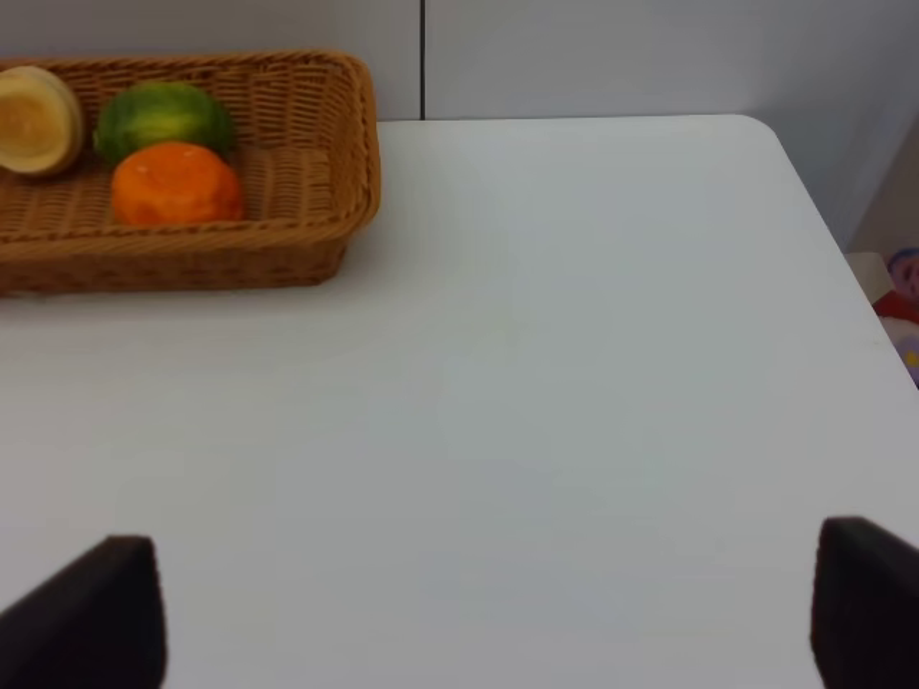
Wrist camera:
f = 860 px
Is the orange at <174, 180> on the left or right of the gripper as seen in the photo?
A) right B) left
B) left
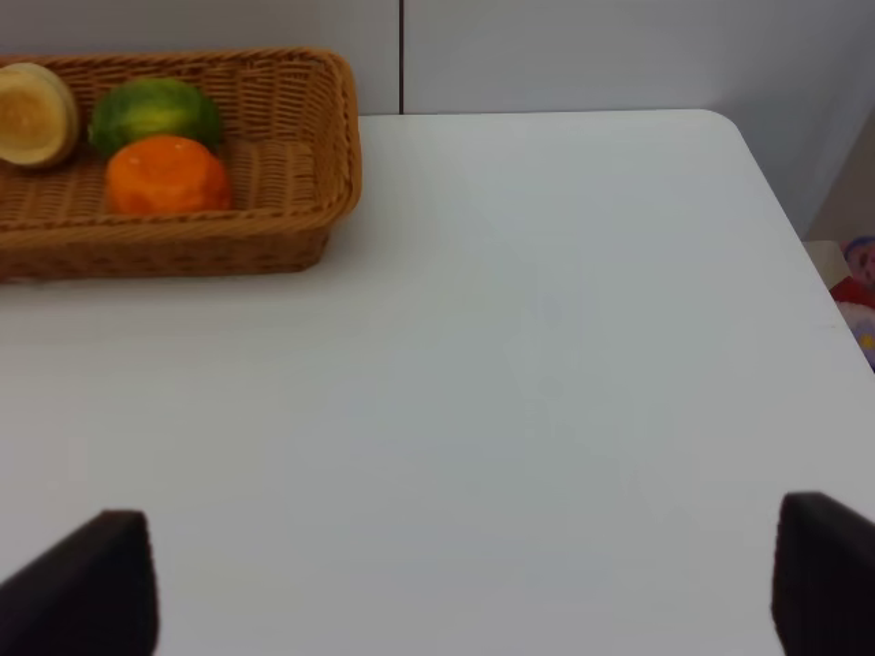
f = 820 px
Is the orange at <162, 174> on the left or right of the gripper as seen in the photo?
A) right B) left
B) left
